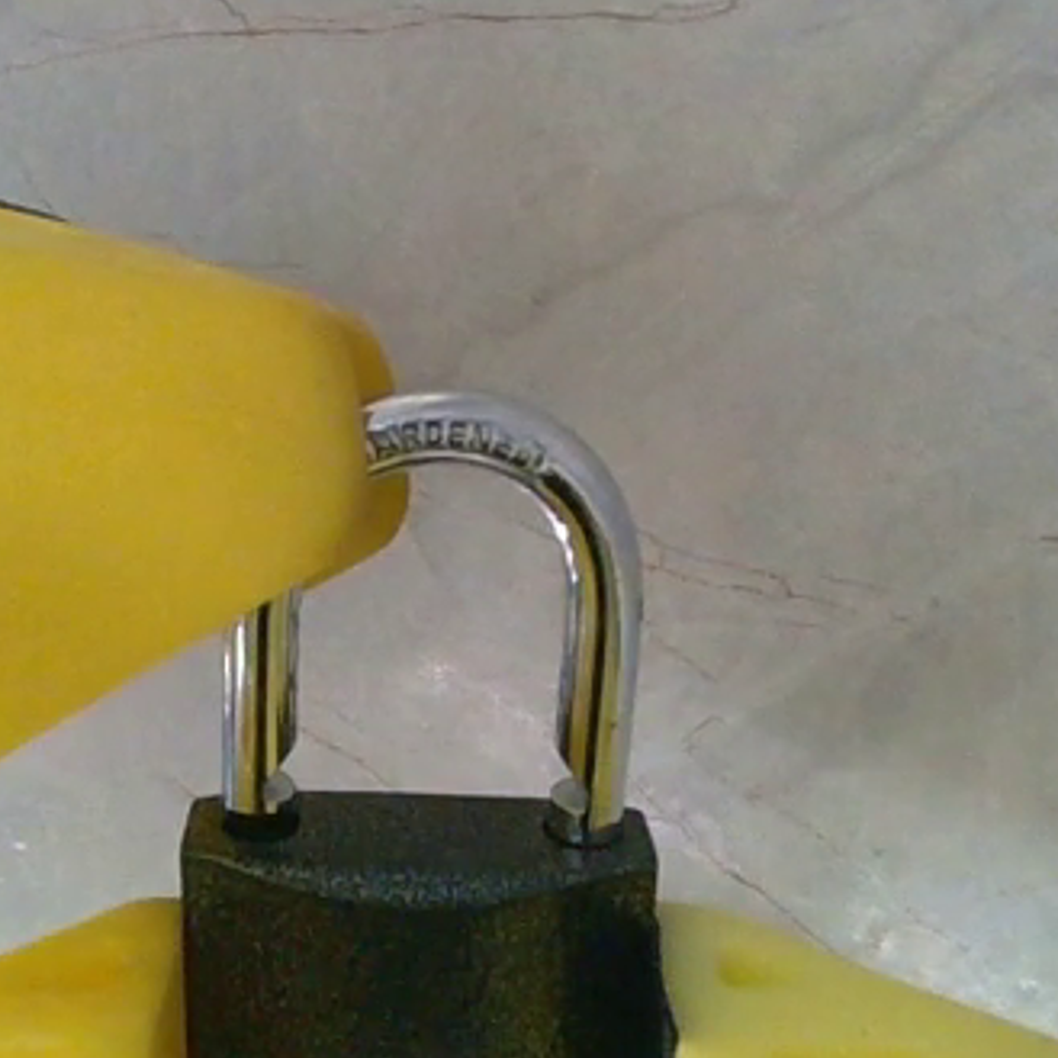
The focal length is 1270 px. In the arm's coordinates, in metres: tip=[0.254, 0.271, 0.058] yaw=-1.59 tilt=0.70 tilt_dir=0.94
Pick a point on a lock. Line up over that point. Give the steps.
Lock: pixel (422, 1008)
Going straight down, the gripper lands at: (410, 972)
Error right in the image ≈ 0.008 m
Error up in the image ≈ 0.004 m
Image right, in the arm's axes = (cos(yaw), sin(yaw)) = (cos(-1.59), sin(-1.59)) = (-0.019, -1.000)
Image up, in the arm's axes = (-sin(yaw), cos(yaw)) = (1.000, -0.019)
Move = error right × image right + error up × image up = 0.008 × (-0.019, -1.000) + 0.004 × (1.000, -0.019) = (0.004, -0.008) m
Target = tip + move = (0.254, 0.271) + (0.004, -0.008) = (0.258, 0.263) m
Distance to move = √(0.004² + (-0.008)²) = 0.009 m
Lined up already (within 0.02 m)? 0.009 < 0.02, so yes
